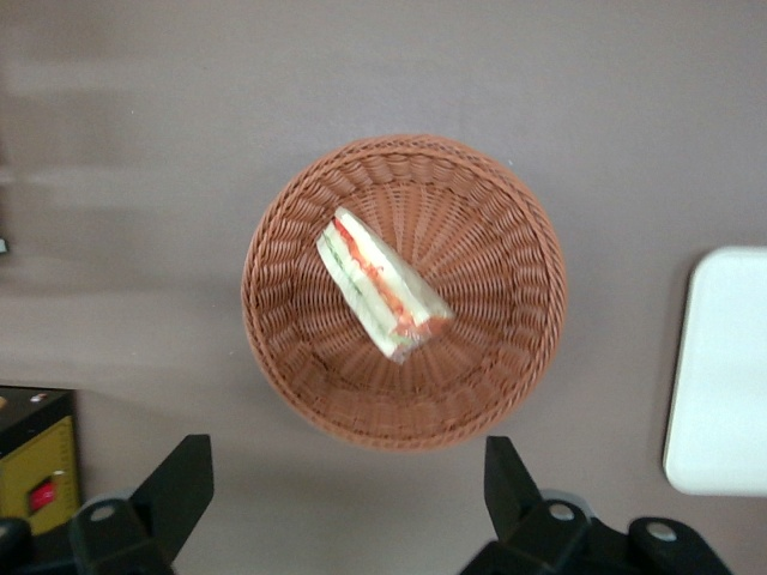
Disregarding distance from the camera, which is smaller: the basket at (453, 210) or the sandwich?
Answer:
the sandwich
Which way does the sandwich have to go in the picture to reach the basket at (453, 210)? Up or down?
Answer:
up
